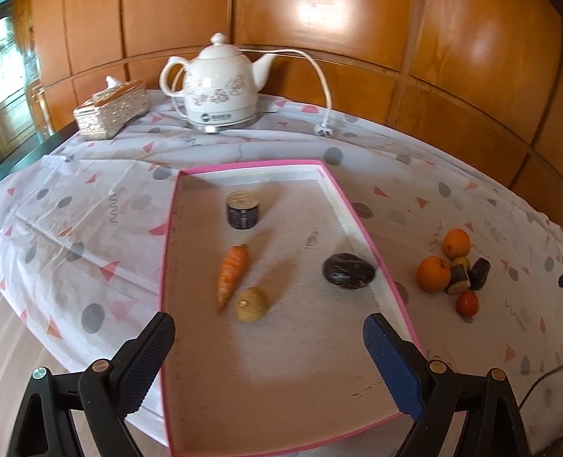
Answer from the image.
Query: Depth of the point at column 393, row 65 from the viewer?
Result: 15.3 in.
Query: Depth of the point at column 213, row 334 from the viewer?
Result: 7.0 in.
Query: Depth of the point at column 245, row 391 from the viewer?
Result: 5.9 in.
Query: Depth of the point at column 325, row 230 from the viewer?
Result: 10.6 in.
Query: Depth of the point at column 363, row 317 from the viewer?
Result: 7.9 in.
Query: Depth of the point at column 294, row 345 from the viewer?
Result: 7.1 in.
